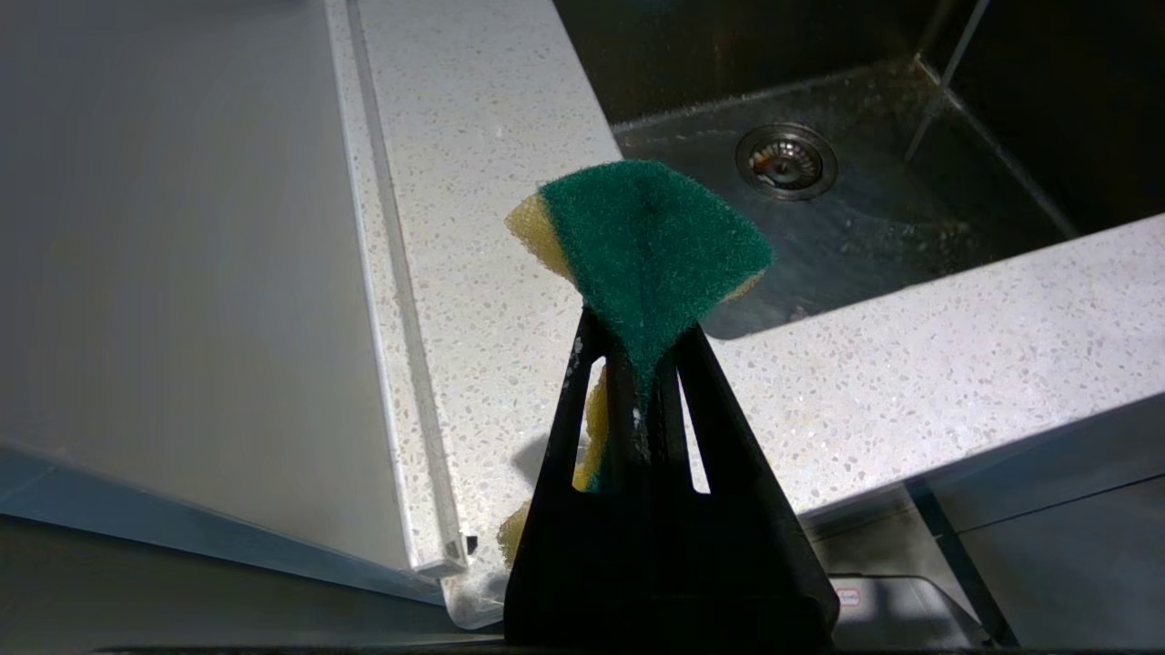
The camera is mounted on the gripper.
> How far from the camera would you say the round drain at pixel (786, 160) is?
69.0 centimeters from the camera.
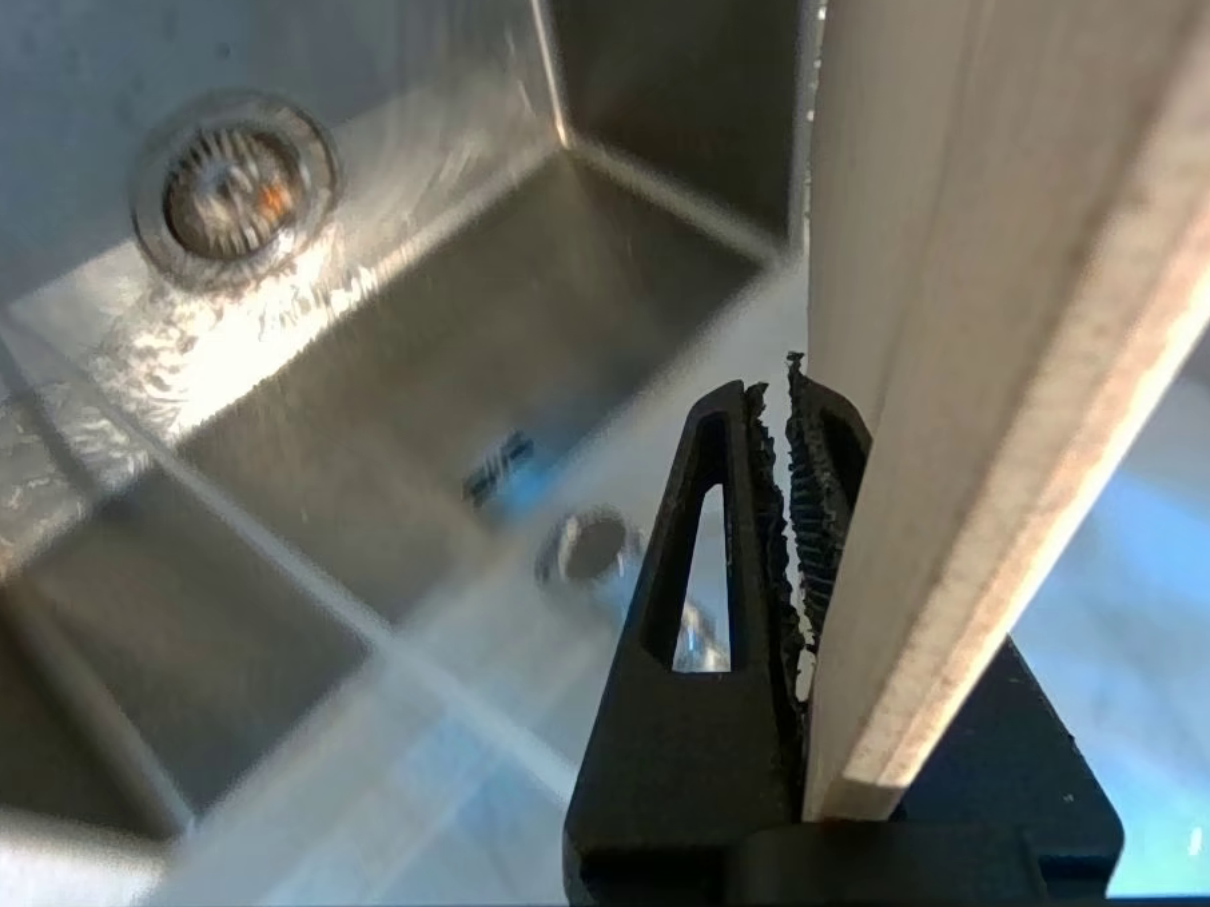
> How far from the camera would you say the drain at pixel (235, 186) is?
48.1 centimeters from the camera.
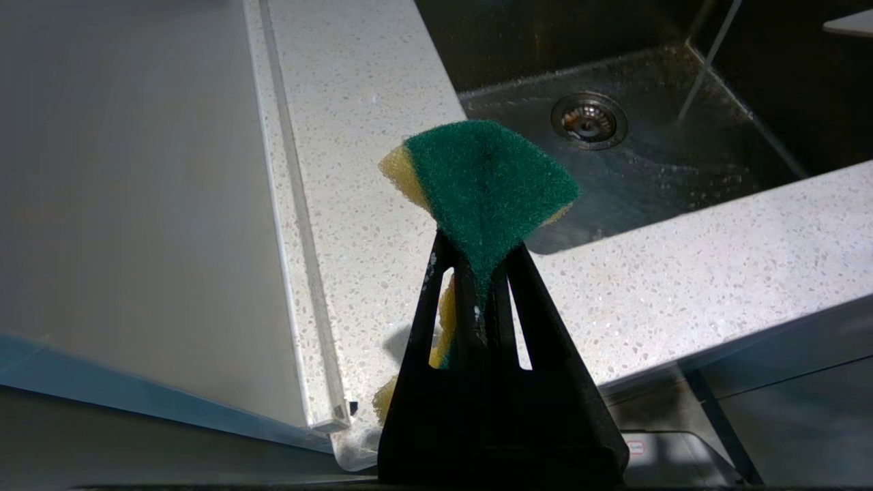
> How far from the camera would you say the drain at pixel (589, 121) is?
68.8 centimeters from the camera.
